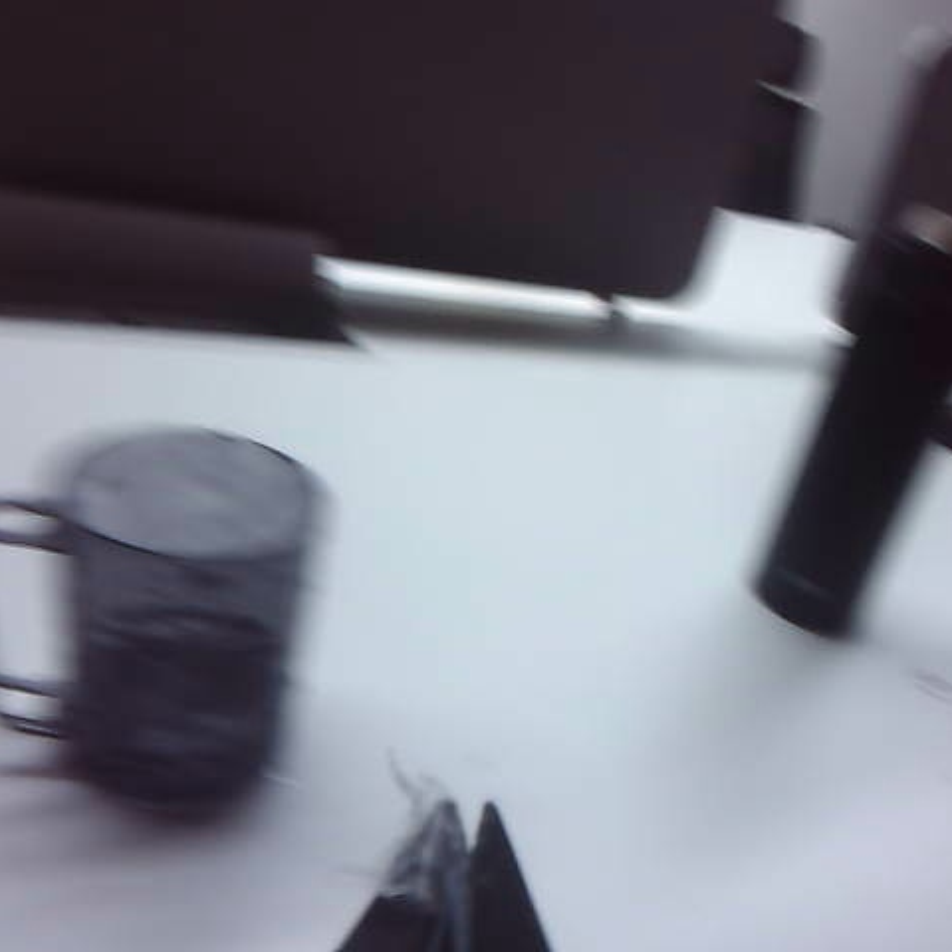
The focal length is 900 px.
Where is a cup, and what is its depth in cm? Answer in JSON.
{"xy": [183, 526], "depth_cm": 31.6}
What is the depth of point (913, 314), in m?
0.417
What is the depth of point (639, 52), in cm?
78.1
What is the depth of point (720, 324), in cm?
102.7
